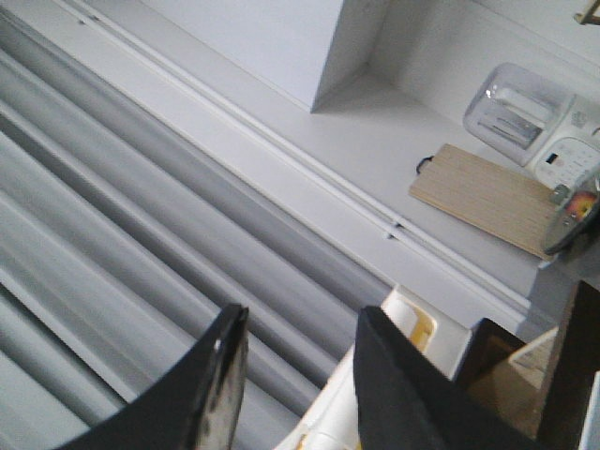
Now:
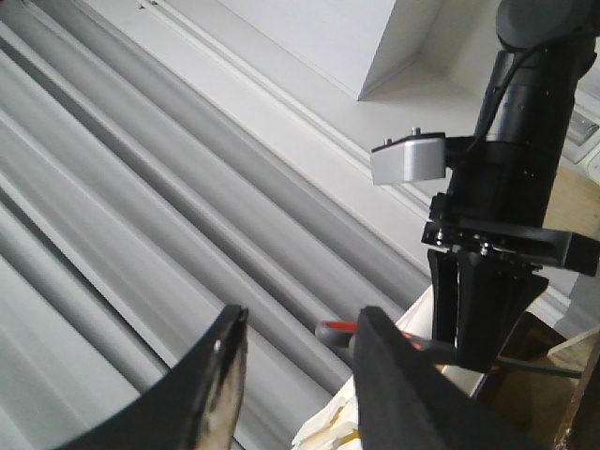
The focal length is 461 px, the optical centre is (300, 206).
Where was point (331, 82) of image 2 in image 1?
[283, 96]
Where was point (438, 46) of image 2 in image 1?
[386, 57]
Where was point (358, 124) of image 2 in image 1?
[312, 136]
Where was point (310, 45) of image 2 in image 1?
[260, 59]
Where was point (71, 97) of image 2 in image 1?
[7, 118]
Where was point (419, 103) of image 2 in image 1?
[371, 113]
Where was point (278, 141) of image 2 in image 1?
[232, 156]
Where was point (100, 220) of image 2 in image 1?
[41, 248]
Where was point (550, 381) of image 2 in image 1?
[513, 388]
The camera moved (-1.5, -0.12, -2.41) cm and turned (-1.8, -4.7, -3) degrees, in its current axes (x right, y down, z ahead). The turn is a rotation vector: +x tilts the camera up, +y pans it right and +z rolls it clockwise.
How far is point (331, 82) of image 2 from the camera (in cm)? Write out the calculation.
Same point in image 1: (283, 96)
Lens distortion: small
Corrected for the turn = (283, 96) rotated by (1.8, 4.7, 3) degrees = (327, 81)
Shift in x = 327 - 331 = -4 px, too small to triangulate
Depth: about 143.1 cm
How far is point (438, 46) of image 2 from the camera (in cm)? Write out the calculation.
Same point in image 1: (386, 57)
Lens distortion: small
Corrected for the turn = (386, 57) rotated by (1.8, 4.7, 3) degrees = (435, 44)
Shift in x = 435 - 438 = -3 px, too small to triangulate
Depth: about 144.7 cm
